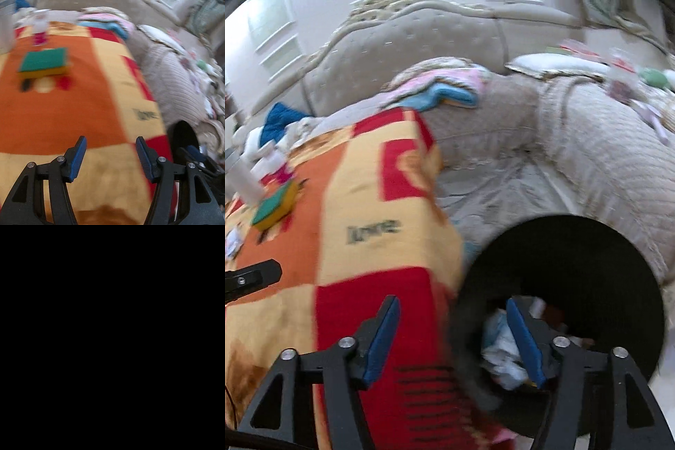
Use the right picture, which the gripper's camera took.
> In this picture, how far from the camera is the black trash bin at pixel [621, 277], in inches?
6.6
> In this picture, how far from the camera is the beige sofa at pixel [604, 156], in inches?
20.8
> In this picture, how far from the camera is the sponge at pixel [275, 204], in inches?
9.7
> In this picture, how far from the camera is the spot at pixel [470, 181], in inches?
39.3
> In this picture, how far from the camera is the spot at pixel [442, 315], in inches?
6.1
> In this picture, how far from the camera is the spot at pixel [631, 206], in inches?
16.9
